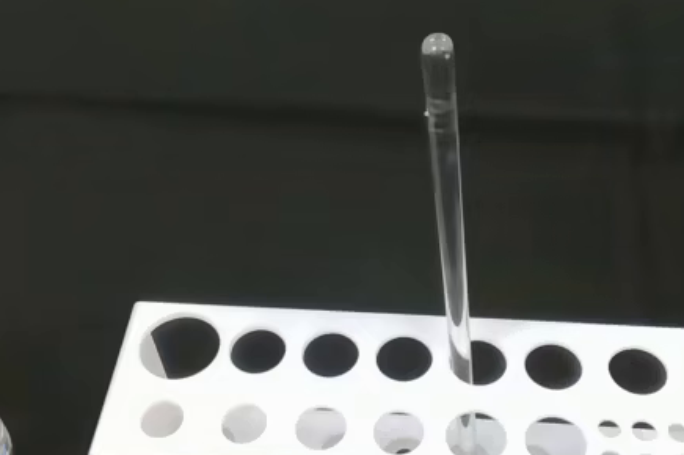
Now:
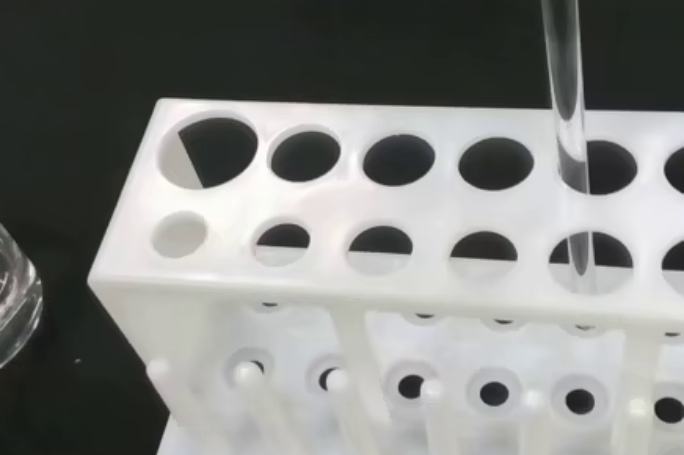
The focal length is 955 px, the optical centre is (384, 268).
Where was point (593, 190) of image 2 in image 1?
[475, 381]
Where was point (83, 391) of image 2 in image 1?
out of view
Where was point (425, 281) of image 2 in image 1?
[357, 454]
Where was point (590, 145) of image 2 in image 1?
[473, 344]
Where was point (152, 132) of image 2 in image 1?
[133, 330]
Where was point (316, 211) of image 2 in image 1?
[269, 398]
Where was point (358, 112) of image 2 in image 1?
[298, 315]
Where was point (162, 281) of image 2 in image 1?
out of view
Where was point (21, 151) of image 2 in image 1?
out of view
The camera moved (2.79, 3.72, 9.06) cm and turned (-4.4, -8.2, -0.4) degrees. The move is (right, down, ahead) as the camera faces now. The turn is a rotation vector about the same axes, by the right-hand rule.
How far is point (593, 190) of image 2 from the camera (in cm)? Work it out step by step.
Same point in image 1: (475, 381)
Lens distortion: small
Without the rotation = (475, 381) rotated by (4.4, 8.2, 0.4) degrees = (614, 310)
Disparity in y = 310 - 190 = 120 px
Pixels from centre = 310 - 268 = 42 px
Depth = (focal length * move down - pixels from centre * move ahead) / disparity = (955 * 3.72 - 42 * 9.06) / 120 = (3552.6 - 380.52) / 120 = 3172.08 / 120 = 26.4 cm
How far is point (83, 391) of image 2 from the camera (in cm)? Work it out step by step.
Same point in image 1: out of view, so can't triangulate
Depth ≈ 35.3 cm
